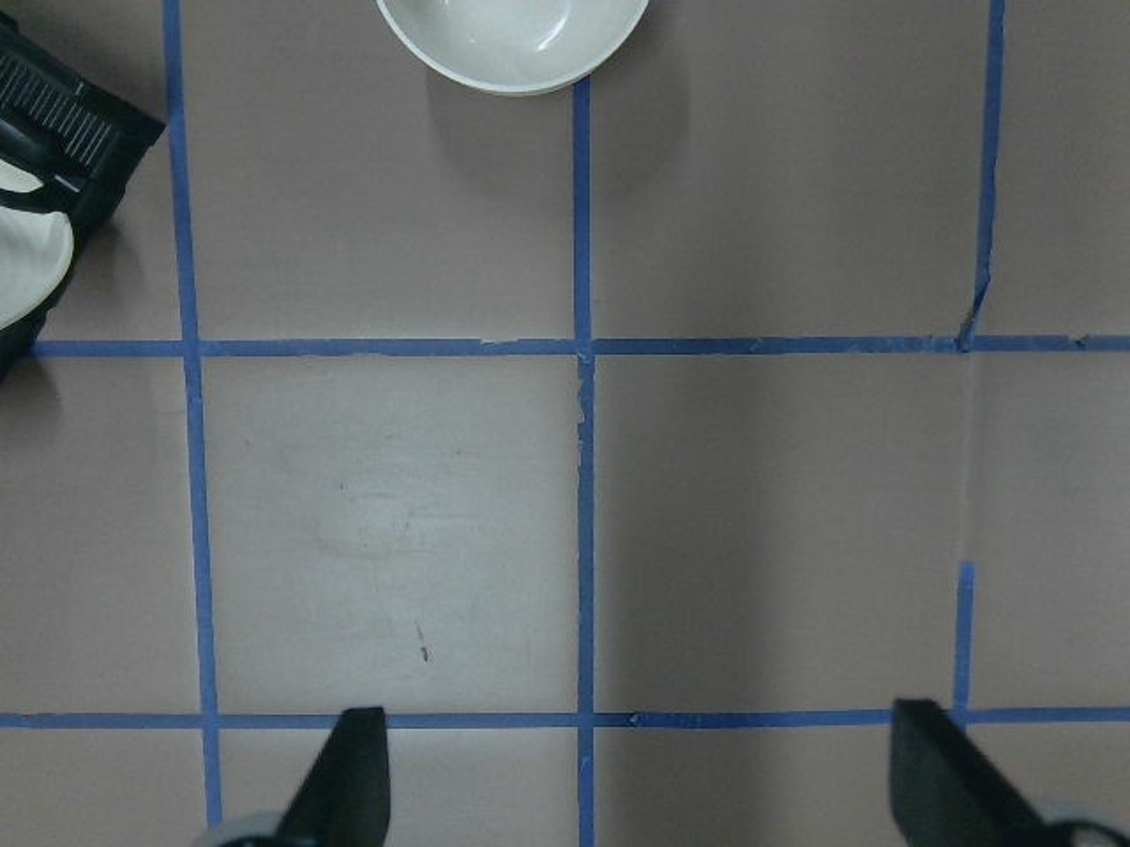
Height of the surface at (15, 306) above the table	75 millimetres
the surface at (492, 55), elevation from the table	16 millimetres
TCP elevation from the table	346 millimetres
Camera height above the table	499 millimetres
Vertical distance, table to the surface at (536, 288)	0 millimetres
